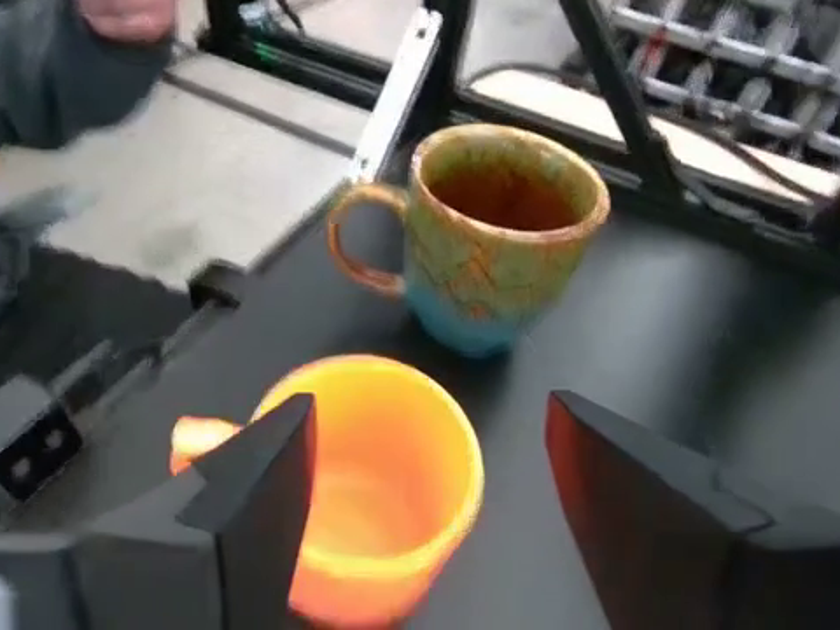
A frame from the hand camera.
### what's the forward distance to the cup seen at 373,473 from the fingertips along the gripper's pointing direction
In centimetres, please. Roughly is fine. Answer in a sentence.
Along the gripper's pointing direction, the cup seen at 373,473 lies ahead of the fingertips by 13 centimetres.

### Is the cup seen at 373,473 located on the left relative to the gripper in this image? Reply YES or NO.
YES.

